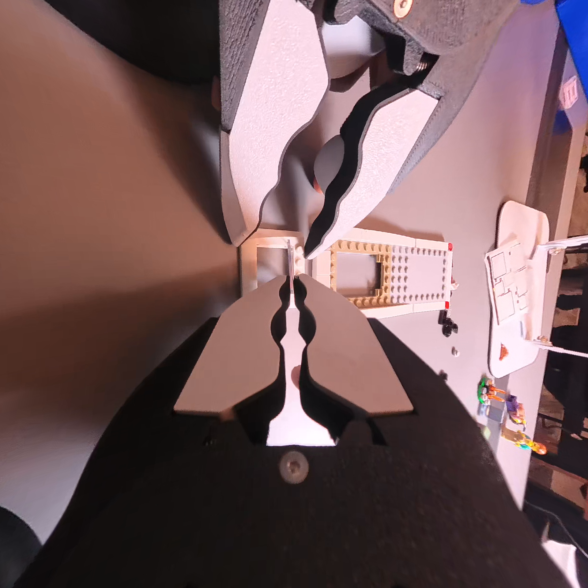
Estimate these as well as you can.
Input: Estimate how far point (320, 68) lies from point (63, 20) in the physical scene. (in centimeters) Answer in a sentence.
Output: It's about 10.6 cm.
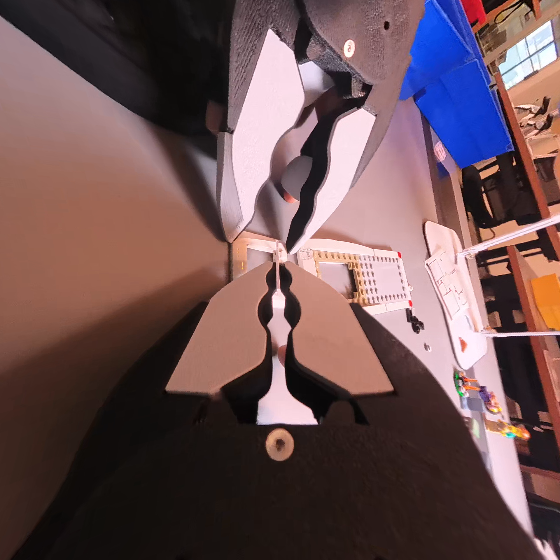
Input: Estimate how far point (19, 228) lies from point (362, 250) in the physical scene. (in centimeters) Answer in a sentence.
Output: It's about 22.0 cm.
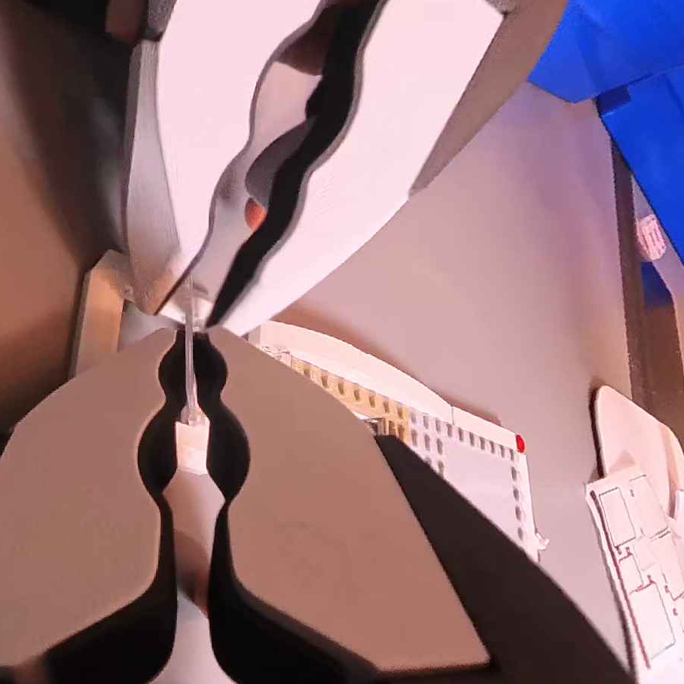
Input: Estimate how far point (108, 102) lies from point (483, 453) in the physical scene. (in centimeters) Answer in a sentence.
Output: It's about 18.9 cm.
